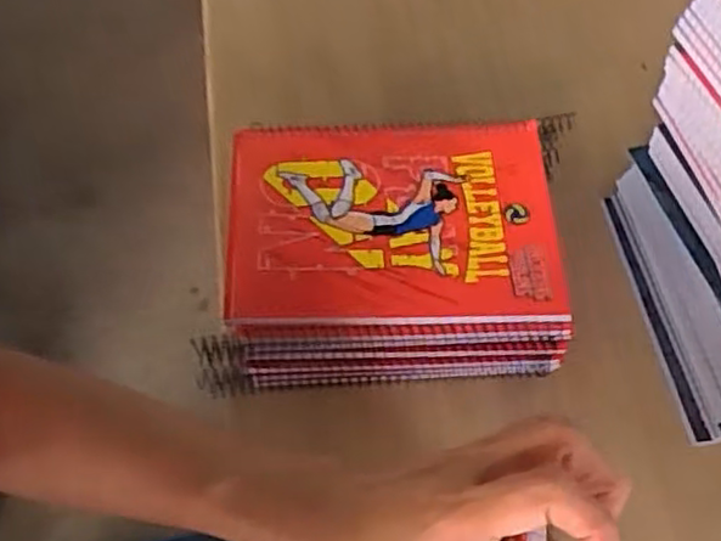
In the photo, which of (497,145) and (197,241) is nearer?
(497,145)

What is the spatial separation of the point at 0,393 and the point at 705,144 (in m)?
0.408

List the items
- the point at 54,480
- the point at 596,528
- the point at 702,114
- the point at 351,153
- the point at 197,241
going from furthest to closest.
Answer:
the point at 197,241 > the point at 351,153 > the point at 702,114 > the point at 54,480 > the point at 596,528

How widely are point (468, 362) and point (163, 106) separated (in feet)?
6.068

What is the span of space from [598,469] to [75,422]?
253 mm

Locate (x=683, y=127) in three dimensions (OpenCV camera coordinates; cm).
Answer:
(19.1, -8.5, 47.8)

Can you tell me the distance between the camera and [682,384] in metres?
0.533

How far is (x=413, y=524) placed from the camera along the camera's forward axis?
0.302 metres

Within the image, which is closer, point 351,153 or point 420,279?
point 420,279

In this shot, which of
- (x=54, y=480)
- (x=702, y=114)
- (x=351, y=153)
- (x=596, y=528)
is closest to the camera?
(x=596, y=528)

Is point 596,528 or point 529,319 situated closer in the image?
point 596,528

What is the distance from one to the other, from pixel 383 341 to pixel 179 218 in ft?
4.939

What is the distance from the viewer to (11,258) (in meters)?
1.872

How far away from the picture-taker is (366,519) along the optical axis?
32.2 cm

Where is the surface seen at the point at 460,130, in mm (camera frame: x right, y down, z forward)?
(67, -94, 545)

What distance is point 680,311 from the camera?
54.9cm

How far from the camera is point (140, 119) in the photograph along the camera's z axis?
2166 millimetres

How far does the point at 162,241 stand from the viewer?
6.056 feet

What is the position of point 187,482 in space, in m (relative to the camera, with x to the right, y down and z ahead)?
(-0.079, 0.097, 0.369)

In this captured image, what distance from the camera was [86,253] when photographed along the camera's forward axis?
1.850m

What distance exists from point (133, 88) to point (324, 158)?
1840 mm

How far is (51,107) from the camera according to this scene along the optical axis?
2.139m

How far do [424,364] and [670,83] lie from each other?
0.224 meters
